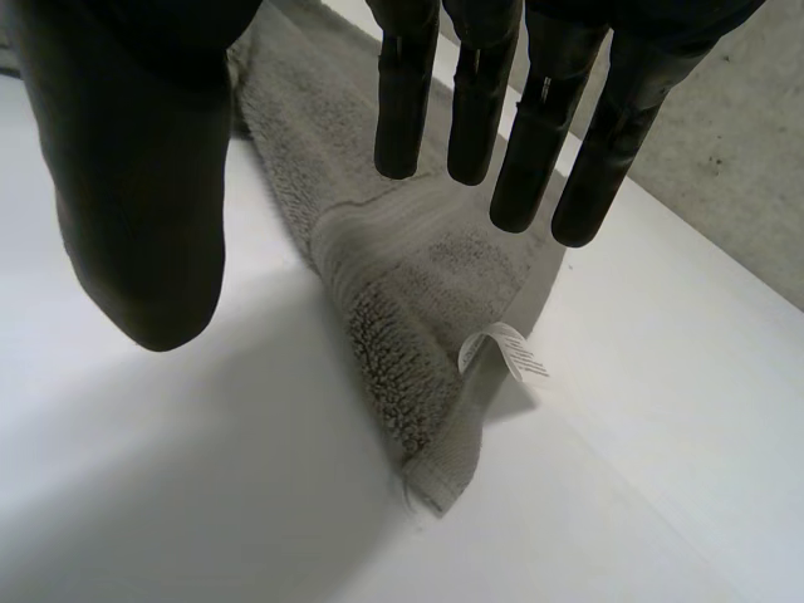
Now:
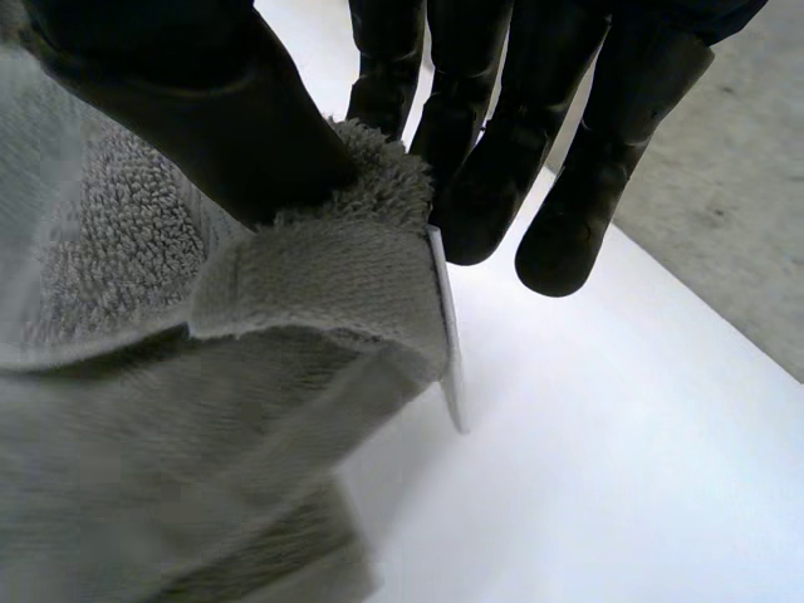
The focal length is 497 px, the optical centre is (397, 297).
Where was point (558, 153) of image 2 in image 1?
[581, 120]
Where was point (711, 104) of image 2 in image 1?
[712, 71]
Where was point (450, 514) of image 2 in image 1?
[575, 319]
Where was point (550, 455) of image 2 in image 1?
[628, 301]
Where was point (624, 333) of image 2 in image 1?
[657, 245]
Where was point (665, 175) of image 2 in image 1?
[673, 133]
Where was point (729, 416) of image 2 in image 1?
[743, 307]
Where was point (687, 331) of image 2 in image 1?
[701, 253]
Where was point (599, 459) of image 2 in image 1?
[661, 310]
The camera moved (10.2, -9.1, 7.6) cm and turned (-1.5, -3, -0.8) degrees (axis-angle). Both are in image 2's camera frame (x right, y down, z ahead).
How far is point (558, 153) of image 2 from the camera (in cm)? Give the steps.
In image 1: (581, 120)
Lens distortion: small
Corrected for the turn = (581, 120) rotated by (1.5, 3, 0.8) degrees = (616, 104)
Shift in x = 616 - 558 = 58 px
Pixels from centre = 616 - 397 = 219 px
Depth = (focal length · move right - pixels from centre · move ahead) / shift = (497 · 10.2 - 219 · 7.6) / 58 = (5069.4 - 1664.4) / 58 = 3405 / 58 = 58.7 cm
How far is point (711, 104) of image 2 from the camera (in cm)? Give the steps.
In image 1: (712, 71)
Lens distortion: small
Corrected for the turn = (712, 71) rotated by (1.5, 3, 0.8) degrees = (758, 51)
Shift in y = 51 - 104 = -53 px
Pixels from centre = 51 - 297 = -246 px
Depth = (focal length · move down - pixels from centre · move ahead) / shift = (497 · (-9.1) - (-246) · 7.6) / (-53) = (-4522.7 - (-1869.6)) / (-53) = -2653.1 / (-53) = 50.1 cm
